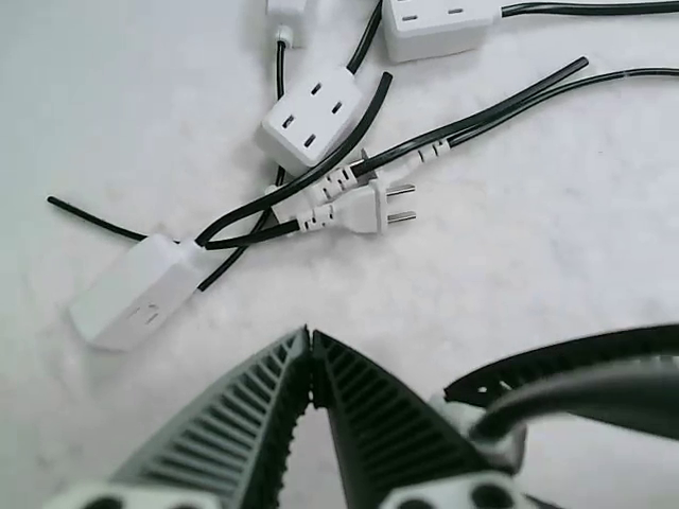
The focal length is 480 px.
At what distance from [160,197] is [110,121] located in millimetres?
51

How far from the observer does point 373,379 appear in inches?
4.06

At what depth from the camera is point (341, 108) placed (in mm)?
209

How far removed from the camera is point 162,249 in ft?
0.62

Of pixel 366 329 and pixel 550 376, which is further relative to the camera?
pixel 366 329

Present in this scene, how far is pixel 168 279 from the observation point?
0.627 feet

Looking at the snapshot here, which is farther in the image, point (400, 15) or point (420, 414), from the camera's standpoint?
point (400, 15)

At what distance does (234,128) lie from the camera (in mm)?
233

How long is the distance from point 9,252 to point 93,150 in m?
0.06

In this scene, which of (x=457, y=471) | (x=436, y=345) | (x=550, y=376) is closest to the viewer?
(x=457, y=471)

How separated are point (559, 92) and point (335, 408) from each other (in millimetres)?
195

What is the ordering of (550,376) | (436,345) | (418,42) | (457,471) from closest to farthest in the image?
(457,471) < (550,376) < (436,345) < (418,42)

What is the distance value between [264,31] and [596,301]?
0.20 meters

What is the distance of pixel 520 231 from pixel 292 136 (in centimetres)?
10.7

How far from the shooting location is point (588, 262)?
20.4 centimetres

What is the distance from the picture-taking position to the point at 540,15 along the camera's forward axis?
0.24 metres

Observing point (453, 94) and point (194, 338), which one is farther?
point (453, 94)

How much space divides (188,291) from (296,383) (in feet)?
0.38

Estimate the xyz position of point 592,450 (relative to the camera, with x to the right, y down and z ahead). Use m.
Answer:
(0.097, 0.075, 0.185)

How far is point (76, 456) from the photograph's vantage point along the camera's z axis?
0.653 feet

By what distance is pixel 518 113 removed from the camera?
224 millimetres

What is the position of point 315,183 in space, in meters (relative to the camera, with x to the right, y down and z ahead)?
(-0.010, -0.030, 0.204)

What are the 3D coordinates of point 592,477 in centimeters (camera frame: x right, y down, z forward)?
(9.6, 8.5, 18.3)
